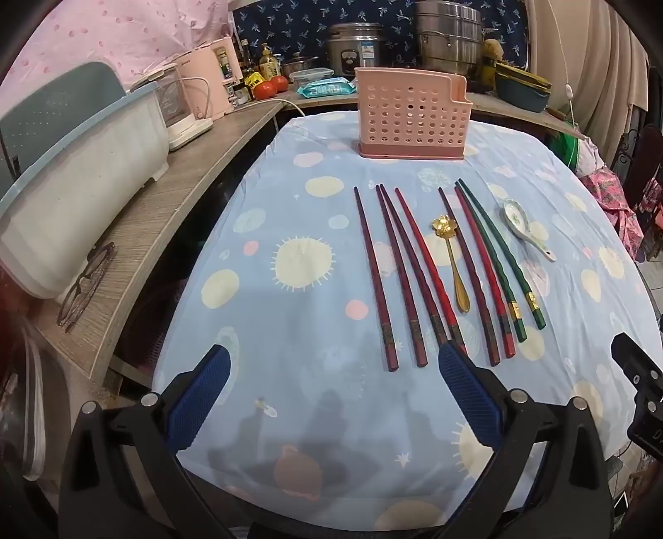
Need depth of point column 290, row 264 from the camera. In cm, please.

25.6 centimeters

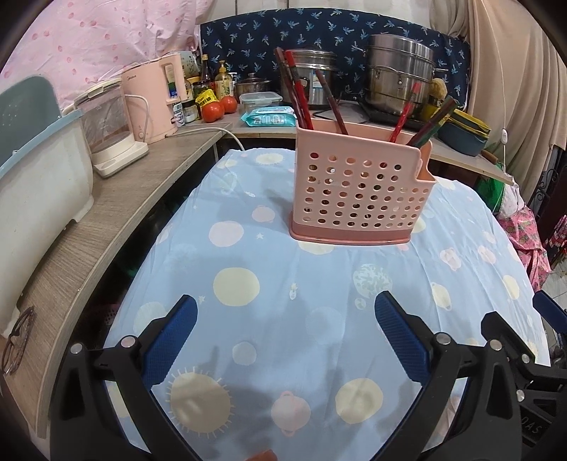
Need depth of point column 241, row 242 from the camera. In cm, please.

27.8 centimeters

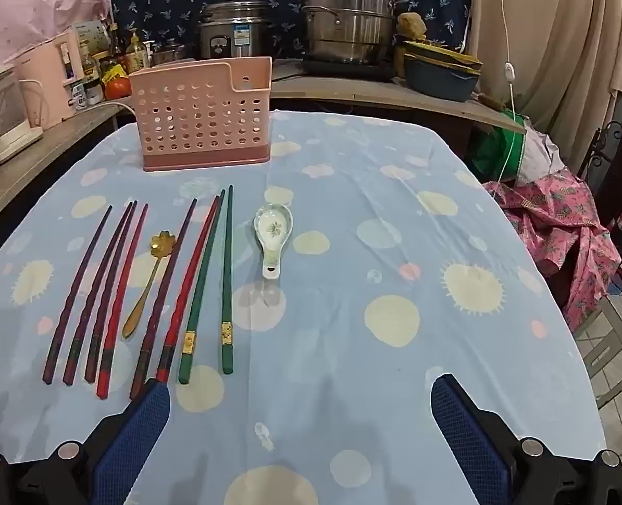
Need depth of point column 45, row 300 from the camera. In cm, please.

23.0 centimeters

